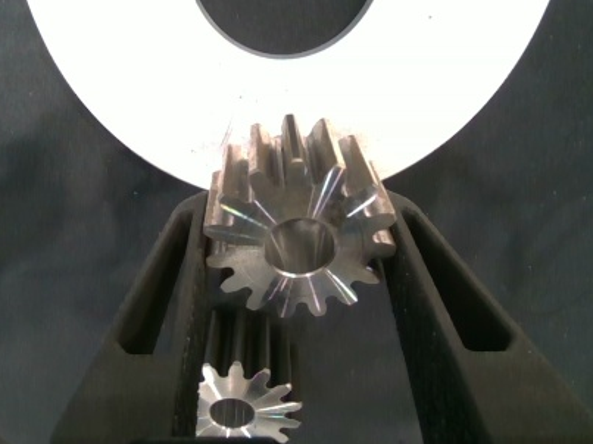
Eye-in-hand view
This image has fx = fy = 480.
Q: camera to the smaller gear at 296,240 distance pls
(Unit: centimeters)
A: 10.4 cm
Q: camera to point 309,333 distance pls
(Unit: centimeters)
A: 18.7 cm
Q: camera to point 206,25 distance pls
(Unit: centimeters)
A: 12.9 cm
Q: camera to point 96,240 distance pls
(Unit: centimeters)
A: 16.4 cm
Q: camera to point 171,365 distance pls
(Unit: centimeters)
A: 7.2 cm
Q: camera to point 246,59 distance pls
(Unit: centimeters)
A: 13.4 cm
